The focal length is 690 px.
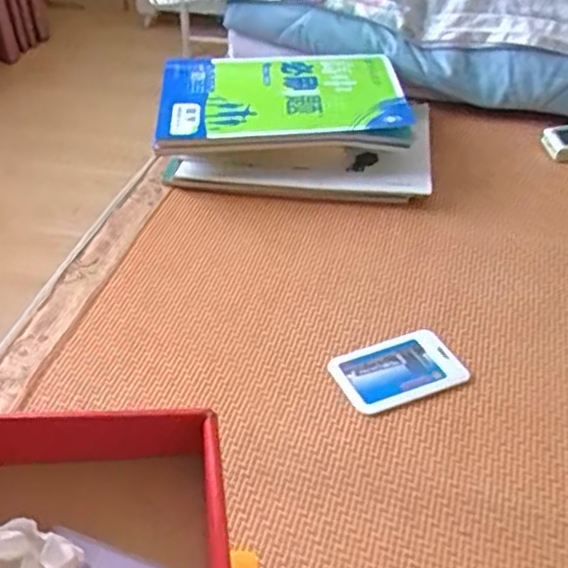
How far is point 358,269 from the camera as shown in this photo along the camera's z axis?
734 millimetres

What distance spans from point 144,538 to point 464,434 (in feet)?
0.966

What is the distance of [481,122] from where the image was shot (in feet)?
3.141

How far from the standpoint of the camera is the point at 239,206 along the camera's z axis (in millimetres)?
819

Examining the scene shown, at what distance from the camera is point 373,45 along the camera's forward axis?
969 mm

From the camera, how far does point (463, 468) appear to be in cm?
55.6

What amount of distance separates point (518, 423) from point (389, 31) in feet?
1.890

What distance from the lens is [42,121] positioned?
2080 mm

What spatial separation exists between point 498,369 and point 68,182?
1419 mm

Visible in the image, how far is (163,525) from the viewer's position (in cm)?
39.9

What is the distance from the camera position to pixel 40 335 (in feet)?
2.091

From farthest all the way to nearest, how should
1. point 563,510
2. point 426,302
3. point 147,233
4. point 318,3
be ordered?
point 318,3 → point 147,233 → point 426,302 → point 563,510

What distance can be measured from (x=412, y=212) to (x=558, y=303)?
0.195 m

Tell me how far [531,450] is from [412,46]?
0.585m

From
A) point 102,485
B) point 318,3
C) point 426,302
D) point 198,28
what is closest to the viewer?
point 102,485

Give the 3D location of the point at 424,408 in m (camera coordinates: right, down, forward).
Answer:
(0.117, 0.106, 0.602)

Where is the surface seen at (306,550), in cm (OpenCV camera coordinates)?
(1.5, 19.4, 50.4)

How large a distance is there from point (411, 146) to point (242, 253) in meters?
0.239

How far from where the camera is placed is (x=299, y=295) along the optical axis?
2.304 feet

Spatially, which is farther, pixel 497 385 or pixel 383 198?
pixel 383 198

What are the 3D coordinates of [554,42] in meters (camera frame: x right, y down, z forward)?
(0.322, -0.290, 0.892)

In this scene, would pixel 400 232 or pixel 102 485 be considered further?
pixel 400 232

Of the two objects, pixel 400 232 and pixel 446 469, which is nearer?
pixel 446 469
